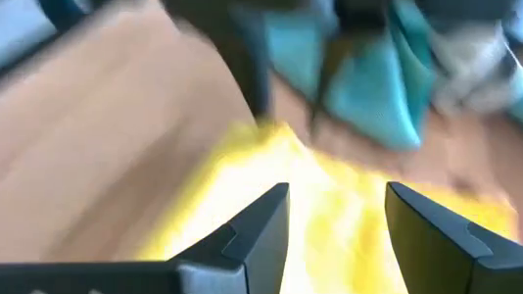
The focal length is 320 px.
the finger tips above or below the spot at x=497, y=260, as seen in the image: above
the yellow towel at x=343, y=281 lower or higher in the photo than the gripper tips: lower
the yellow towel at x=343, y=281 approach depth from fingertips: 0.038 metres
